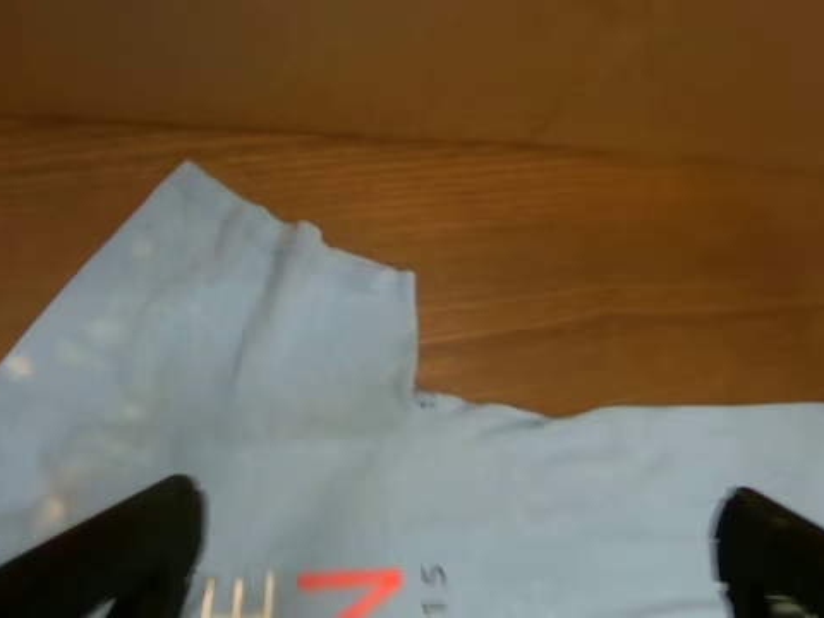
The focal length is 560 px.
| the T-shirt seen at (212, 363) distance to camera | 30.6 centimeters |
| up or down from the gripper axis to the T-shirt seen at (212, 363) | Down |
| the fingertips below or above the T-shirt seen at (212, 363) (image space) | Below |
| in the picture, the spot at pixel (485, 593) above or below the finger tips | Below |
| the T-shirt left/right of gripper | Left |
